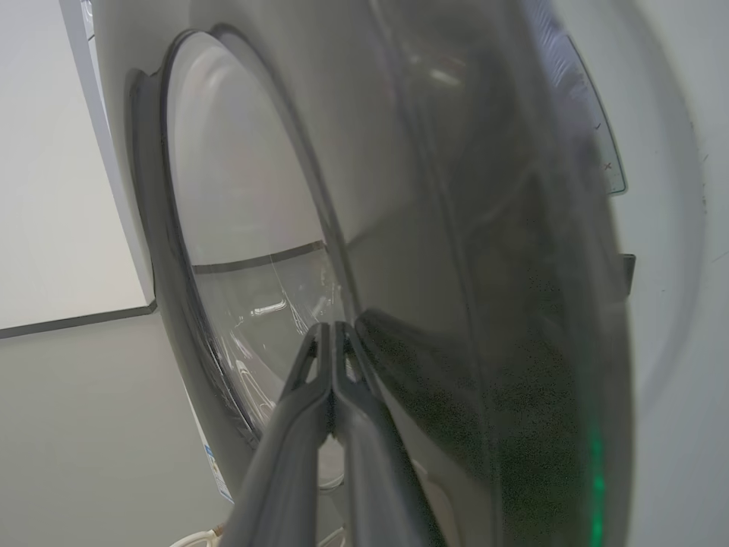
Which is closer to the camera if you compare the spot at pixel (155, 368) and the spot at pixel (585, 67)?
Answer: the spot at pixel (585, 67)
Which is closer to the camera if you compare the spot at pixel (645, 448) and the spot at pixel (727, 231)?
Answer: the spot at pixel (727, 231)
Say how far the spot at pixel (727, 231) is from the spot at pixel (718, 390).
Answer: around 6.8 centimeters
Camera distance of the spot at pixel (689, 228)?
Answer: around 16.2 centimeters
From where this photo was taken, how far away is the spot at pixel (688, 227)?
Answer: around 16.2 centimeters
